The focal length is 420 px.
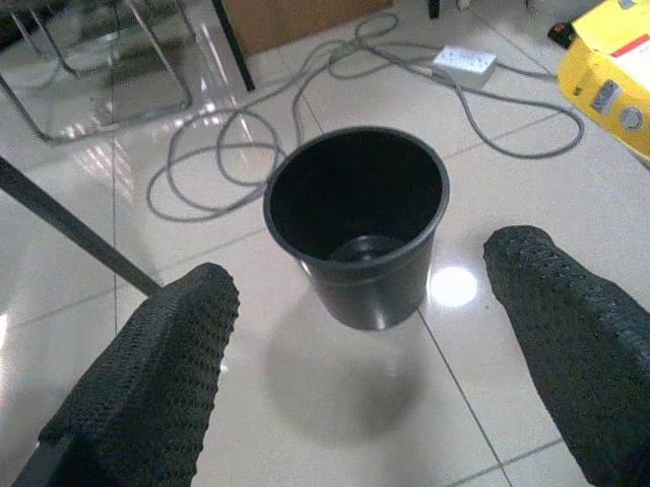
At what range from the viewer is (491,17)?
1.160 meters

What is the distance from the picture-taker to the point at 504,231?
0.305ft

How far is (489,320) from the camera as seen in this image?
2.276 feet

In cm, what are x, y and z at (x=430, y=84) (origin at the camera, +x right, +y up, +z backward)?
(25.9, 40.3, -104.9)

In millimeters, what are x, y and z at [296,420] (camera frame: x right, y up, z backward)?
(-51, -285, -664)

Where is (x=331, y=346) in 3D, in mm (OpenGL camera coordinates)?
(6, -180, -721)

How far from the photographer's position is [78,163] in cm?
114.0

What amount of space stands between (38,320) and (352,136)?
2.500 feet

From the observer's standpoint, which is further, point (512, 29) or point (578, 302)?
point (512, 29)

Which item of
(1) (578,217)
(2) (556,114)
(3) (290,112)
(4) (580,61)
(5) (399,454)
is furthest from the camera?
(3) (290,112)

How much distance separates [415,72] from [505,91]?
23.4 centimetres

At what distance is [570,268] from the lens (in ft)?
0.241

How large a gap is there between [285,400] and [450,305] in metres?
0.322

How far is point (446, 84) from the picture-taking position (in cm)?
103.8

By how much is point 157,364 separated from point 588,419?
0.222ft

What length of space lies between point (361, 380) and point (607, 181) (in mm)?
615

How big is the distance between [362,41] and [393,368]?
965mm

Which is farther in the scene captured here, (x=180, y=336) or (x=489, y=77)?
(x=489, y=77)

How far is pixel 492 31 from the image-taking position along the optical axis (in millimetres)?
1124

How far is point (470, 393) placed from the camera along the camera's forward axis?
2.089 ft

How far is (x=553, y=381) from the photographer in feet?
0.242

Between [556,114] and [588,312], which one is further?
[556,114]

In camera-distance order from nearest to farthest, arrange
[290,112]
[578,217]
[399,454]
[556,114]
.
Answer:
[399,454] < [578,217] < [556,114] < [290,112]
